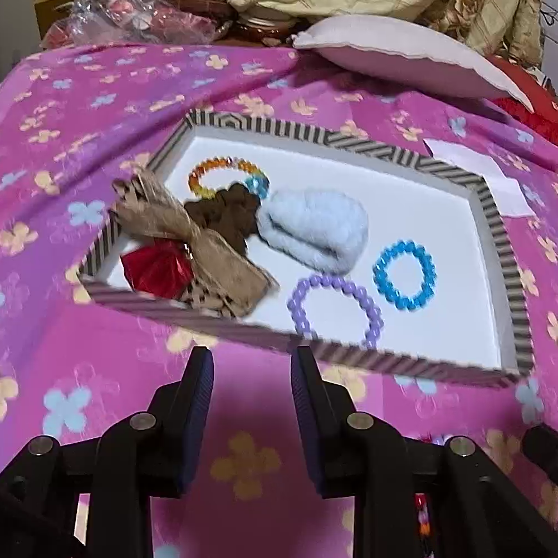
- How far would I have to move to get from the brown fuzzy scrunchie at pixel <230, 213> to the pillow at pixel <378, 47> in a straight line? Give it in cm.
= 36.1
- Please work out how wide the pale fluffy scrunchie at pixel <319, 228> is. Give it in cm.
= 8.2
- If you measured from the camera, would the pillow at pixel <378, 47> or the burlap bow be closer?
= burlap bow
- depth of the brown fuzzy scrunchie at pixel <230, 213>
Give it in cm.
= 25.8
